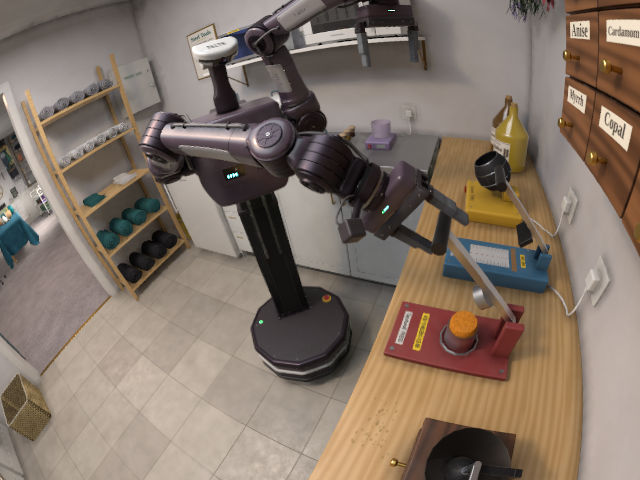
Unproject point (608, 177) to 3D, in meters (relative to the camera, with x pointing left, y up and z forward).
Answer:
(-0.315, 0.068, 0.203)

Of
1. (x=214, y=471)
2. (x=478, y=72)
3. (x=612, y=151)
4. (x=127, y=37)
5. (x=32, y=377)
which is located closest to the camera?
(x=612, y=151)

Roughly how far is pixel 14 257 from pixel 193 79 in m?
5.80

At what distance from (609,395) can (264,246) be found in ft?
3.99

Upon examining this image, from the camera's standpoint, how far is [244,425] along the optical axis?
1.26 metres

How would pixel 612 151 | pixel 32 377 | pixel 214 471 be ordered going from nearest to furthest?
pixel 612 151 → pixel 214 471 → pixel 32 377

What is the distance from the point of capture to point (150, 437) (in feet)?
3.94

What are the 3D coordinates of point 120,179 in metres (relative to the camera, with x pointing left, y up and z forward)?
(1.661, 0.504, 2.008)

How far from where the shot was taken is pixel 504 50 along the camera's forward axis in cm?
105.3

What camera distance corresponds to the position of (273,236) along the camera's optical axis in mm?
1202

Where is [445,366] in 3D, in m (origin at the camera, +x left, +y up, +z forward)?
(-0.252, -0.254, 0.512)

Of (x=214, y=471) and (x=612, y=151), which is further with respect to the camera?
(x=214, y=471)

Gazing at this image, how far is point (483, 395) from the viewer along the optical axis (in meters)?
0.45

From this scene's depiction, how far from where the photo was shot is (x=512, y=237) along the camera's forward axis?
77.9cm

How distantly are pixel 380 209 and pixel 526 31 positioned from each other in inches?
57.77

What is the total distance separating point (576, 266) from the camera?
0.57m

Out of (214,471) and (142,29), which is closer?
(214,471)

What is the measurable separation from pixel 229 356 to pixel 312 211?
1.01m

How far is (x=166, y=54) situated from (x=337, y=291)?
2.43 m

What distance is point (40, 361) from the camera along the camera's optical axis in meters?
1.65

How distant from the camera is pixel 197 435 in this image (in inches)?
48.16

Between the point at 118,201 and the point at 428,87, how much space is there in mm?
2579

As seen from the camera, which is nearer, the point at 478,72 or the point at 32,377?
the point at 478,72
